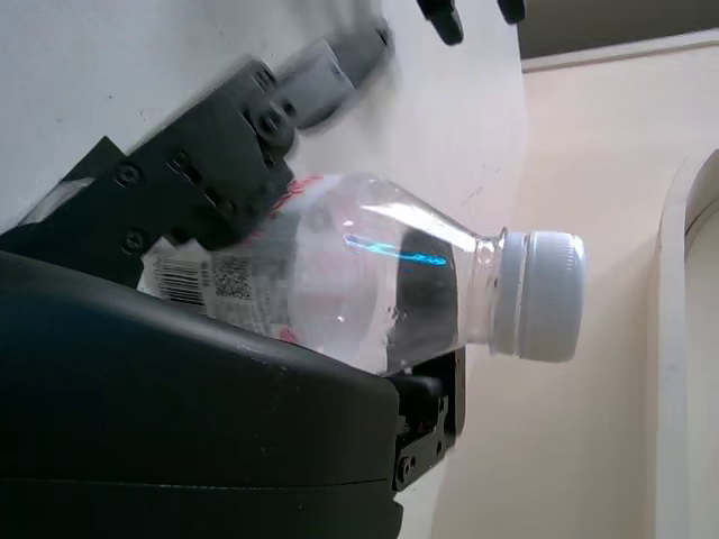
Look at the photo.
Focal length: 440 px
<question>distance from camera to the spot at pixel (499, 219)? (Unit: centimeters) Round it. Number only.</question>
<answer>82</answer>
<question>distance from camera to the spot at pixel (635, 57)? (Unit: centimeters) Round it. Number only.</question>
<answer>97</answer>
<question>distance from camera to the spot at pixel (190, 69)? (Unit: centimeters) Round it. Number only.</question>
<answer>21</answer>
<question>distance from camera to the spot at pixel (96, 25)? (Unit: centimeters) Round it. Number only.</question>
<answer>17</answer>
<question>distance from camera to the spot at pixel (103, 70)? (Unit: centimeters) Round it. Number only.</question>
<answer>17</answer>
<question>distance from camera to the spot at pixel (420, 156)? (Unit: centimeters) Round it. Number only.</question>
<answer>47</answer>
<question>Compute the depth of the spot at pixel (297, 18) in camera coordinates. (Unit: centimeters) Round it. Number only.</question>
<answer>27</answer>
